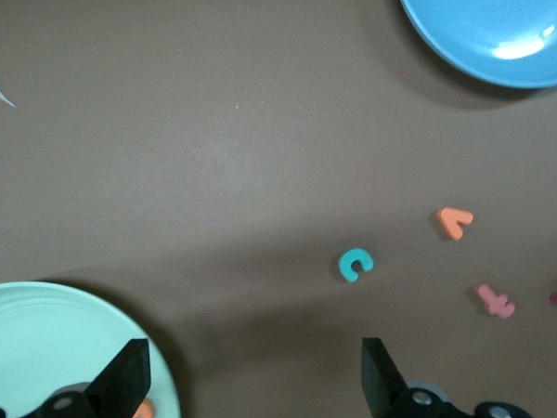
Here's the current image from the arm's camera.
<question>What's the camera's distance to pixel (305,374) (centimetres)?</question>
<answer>~27.2 centimetres</answer>
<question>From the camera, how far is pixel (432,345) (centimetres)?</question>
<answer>~27.8 centimetres</answer>
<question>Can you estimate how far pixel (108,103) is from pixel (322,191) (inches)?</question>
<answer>~6.8 inches</answer>
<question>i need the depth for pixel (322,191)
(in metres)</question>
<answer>~0.274 metres</answer>
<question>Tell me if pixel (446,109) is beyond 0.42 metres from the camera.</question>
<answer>No</answer>
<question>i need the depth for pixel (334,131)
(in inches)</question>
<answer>~10.8 inches</answer>
